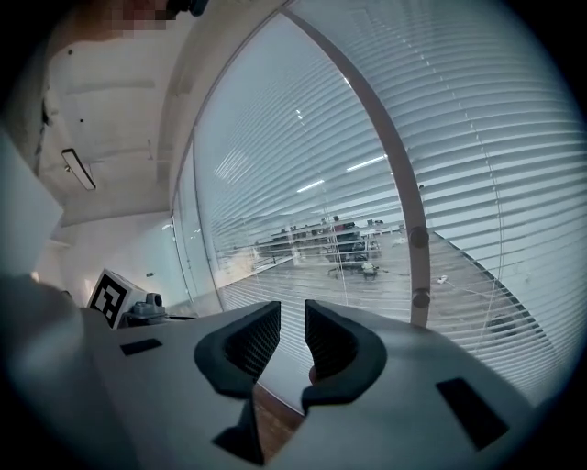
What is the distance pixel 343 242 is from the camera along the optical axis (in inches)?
11.93

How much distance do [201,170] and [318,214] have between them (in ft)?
3.24

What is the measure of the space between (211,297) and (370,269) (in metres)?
1.37

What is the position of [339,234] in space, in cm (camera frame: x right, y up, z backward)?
(10.8, -0.4, -30.7)

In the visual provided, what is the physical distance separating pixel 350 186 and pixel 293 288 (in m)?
0.34

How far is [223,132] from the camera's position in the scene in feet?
1.96

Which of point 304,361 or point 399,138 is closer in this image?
point 399,138

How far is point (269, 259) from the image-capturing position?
0.48 metres

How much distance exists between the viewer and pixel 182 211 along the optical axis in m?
1.56

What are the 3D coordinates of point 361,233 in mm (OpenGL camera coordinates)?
(146, -2, -274)

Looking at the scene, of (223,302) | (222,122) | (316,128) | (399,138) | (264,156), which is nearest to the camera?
(399,138)

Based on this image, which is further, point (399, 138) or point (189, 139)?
point (189, 139)

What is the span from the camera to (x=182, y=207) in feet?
5.04

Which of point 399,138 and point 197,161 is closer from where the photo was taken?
point 399,138

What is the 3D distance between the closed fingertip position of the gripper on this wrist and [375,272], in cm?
24.2

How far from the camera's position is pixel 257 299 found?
0.57m

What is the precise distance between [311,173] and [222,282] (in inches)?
33.90

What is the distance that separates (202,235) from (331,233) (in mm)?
1039

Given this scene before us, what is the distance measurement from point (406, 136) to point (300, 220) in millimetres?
310

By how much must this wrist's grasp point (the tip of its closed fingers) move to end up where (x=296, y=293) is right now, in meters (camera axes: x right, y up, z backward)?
(0.020, -0.137, -0.308)

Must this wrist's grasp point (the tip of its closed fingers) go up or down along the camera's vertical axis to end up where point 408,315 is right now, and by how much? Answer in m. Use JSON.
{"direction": "down", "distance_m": 0.122}

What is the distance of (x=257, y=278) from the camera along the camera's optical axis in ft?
1.79

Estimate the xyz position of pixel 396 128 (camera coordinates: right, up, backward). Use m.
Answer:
(0.202, 0.204, -0.193)

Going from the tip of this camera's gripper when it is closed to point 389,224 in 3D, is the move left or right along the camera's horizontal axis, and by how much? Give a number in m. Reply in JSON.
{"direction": "right", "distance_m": 0.193}

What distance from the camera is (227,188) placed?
0.61m

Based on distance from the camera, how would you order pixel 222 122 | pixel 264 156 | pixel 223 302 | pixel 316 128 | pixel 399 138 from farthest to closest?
pixel 223 302
pixel 222 122
pixel 264 156
pixel 316 128
pixel 399 138

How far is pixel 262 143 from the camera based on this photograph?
1.394 ft
